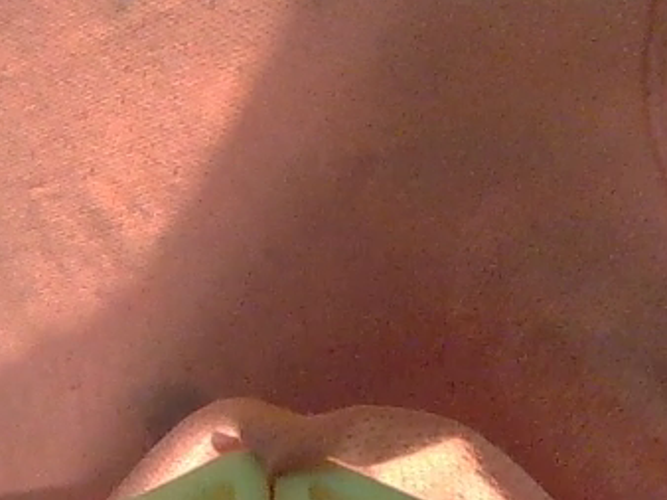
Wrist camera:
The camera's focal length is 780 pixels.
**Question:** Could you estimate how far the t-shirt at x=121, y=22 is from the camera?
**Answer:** 17.5 cm

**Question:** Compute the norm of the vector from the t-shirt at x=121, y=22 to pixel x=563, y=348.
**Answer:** 12.1 cm

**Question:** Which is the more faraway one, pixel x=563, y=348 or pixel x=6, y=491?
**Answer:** Pixel x=6, y=491

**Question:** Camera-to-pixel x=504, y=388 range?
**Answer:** 17.1 cm

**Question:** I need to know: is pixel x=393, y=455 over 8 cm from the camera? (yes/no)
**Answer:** Yes

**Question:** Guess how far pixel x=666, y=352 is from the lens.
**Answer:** 15.8 cm

